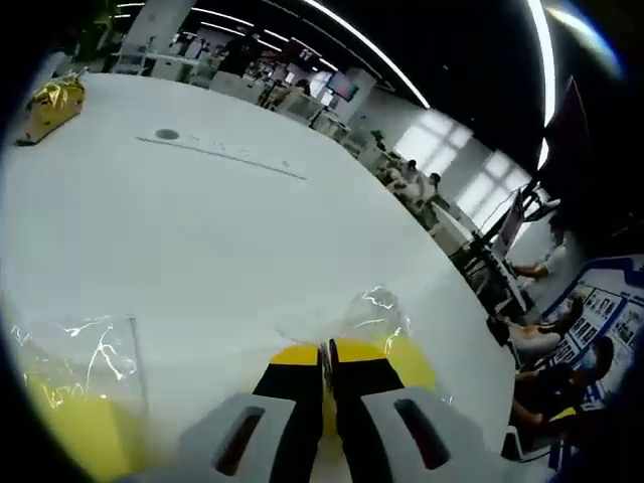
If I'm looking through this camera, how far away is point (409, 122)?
Its depth is about 467.2 cm.

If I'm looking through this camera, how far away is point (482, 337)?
Its depth is about 32.0 cm.

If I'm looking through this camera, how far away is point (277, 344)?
Its depth is about 12.7 cm.

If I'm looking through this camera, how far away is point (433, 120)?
Its depth is about 423.2 cm.

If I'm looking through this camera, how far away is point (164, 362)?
Its depth is about 7.5 cm.

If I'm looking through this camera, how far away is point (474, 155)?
Its depth is about 360.4 cm.

